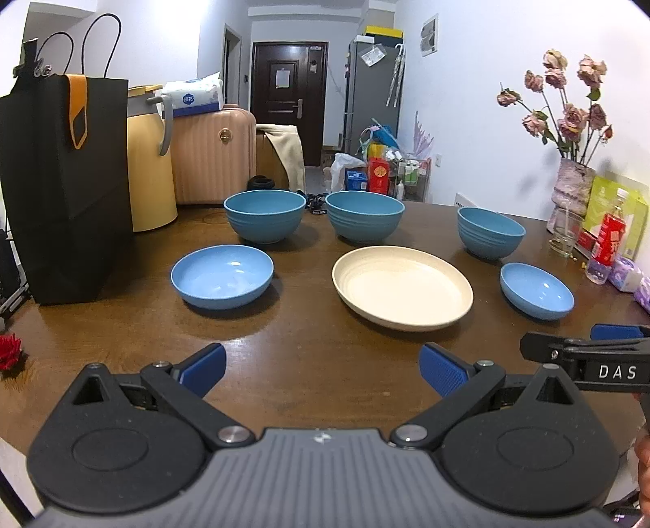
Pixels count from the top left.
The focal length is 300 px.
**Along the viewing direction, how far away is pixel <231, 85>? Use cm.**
360.8 centimeters

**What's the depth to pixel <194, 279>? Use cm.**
42.6 centimeters

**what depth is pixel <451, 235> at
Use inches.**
26.2 inches

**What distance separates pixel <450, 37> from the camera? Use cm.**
154.1 centimeters

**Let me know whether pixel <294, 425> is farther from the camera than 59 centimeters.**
nope

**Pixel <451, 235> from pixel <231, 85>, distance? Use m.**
4.238 meters

